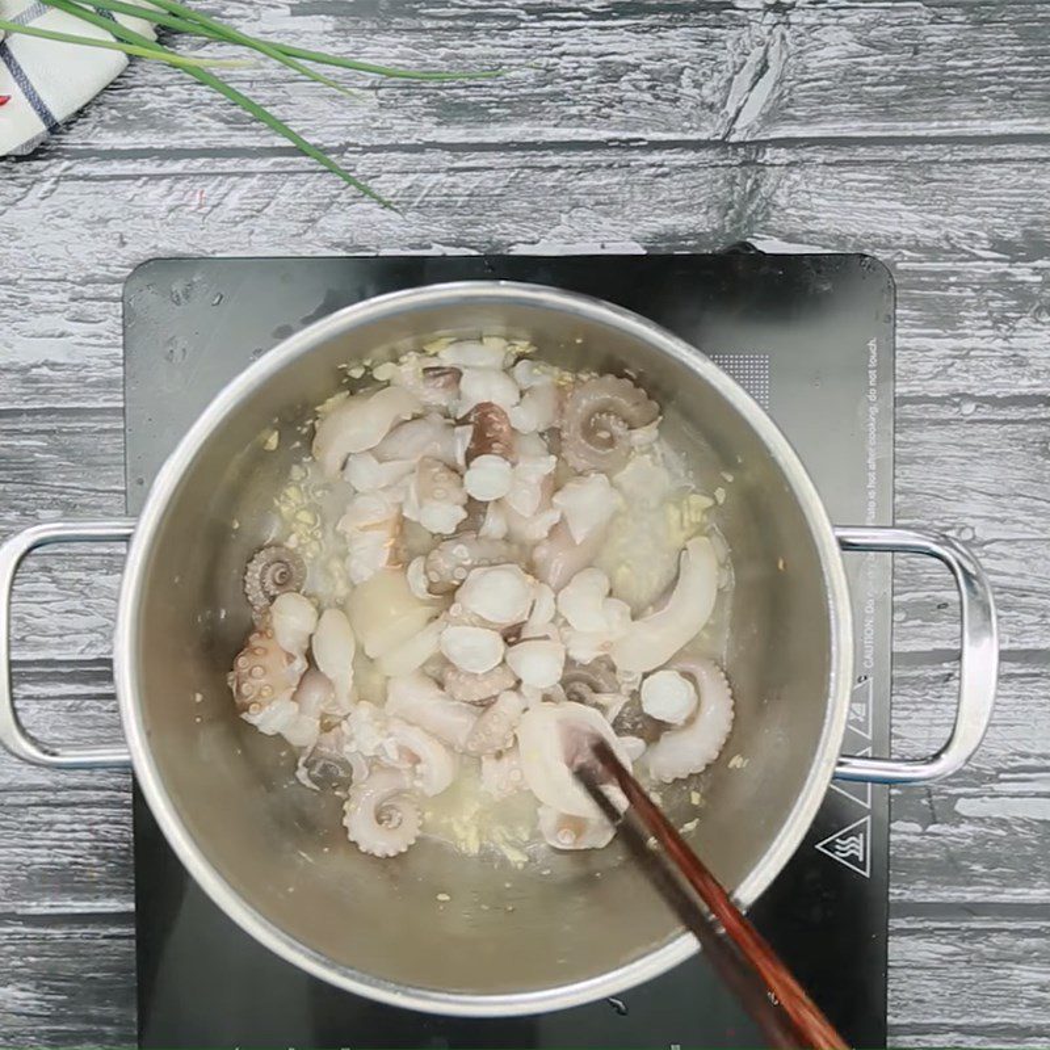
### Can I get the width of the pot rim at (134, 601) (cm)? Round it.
24

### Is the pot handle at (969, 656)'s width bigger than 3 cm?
yes

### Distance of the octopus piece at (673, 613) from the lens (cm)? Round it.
66

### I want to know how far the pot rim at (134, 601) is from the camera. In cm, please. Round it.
58

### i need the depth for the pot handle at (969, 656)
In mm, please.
586

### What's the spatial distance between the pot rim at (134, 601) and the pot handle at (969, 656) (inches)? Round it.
11

